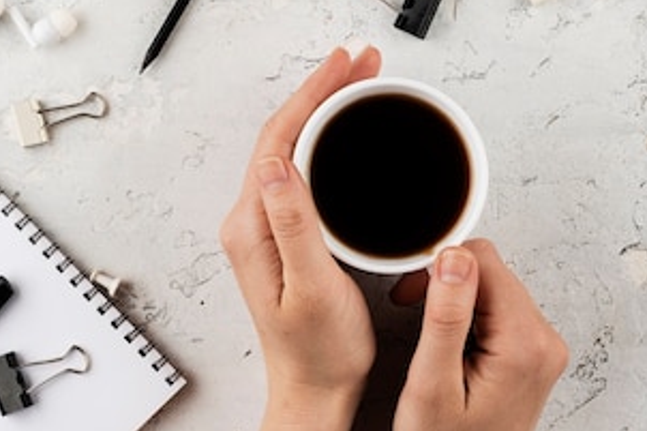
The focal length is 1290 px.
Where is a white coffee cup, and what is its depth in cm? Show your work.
Pixel: (393, 174)
Opposite edges: (356, 82), (429, 264)
Span in pixels = √((429 - 356)² + (264 - 82)²) = 196 px
Actual span ≈ 7.9 cm
Distance = focal length · actual span / span in pixels = 1290 · 7.9 / 196 = 52.0 cm
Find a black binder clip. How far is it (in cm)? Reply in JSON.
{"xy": [18, 376], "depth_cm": 57.5}
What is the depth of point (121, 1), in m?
0.58
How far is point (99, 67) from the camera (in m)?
0.58
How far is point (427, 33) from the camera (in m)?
0.58
